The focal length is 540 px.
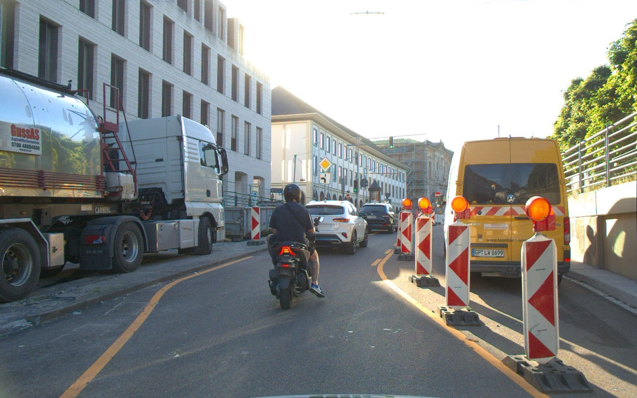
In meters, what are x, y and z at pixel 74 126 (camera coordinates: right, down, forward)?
(-4.40, -1.16, 9.44)

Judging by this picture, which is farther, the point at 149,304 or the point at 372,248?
the point at 372,248

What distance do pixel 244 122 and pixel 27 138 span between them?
3489cm

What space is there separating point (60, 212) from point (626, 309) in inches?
363

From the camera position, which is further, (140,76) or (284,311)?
(140,76)

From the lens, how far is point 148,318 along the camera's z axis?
6.81m

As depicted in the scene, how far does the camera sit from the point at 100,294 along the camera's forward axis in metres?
8.03

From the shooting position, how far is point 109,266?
10054mm

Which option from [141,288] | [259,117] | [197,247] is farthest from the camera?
[259,117]

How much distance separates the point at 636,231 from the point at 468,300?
3.55m

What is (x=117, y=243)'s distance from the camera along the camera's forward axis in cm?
1025

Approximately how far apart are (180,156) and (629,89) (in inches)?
794

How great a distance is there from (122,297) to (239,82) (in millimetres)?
35269

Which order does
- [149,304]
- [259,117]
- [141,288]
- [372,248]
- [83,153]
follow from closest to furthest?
[149,304] < [141,288] < [83,153] < [372,248] < [259,117]

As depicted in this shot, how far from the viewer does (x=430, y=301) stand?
8068mm

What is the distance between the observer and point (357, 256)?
14.6m

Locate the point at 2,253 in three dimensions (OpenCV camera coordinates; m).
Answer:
(-4.43, 0.76, 7.38)

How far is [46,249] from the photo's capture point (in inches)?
329

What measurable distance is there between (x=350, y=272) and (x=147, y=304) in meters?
4.78

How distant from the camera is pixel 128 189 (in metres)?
11.0

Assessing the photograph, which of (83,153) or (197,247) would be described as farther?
(197,247)

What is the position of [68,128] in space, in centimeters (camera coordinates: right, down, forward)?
(-435, -110, 914)

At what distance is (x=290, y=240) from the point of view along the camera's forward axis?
7.75 meters
